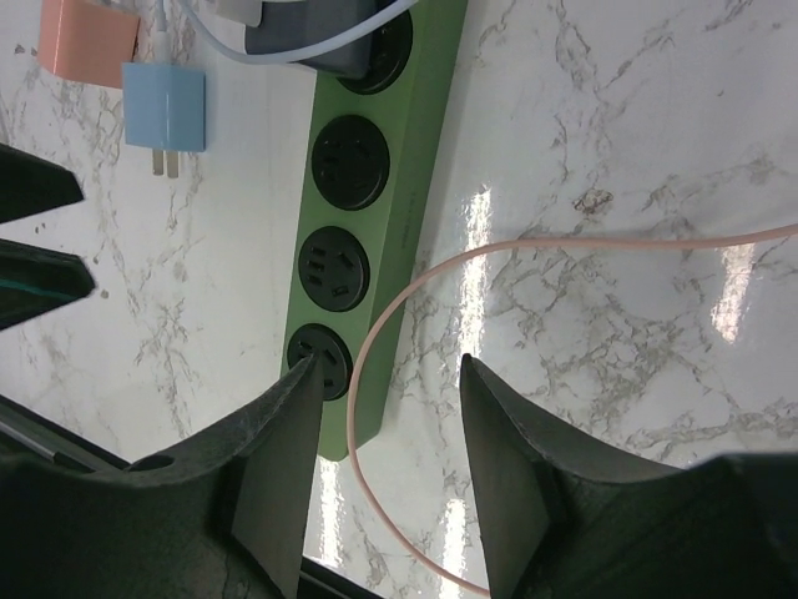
For the orange charger versus the power strip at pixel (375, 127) in the camera frame, the vertical direction is up.
The orange charger is, relative to the gripper in this image, on the left.
Which way the orange charger moves to reach the power strip, left or right in the image: right.
Horizontal move in the image needed to bring the light blue plug to the power strip: right.
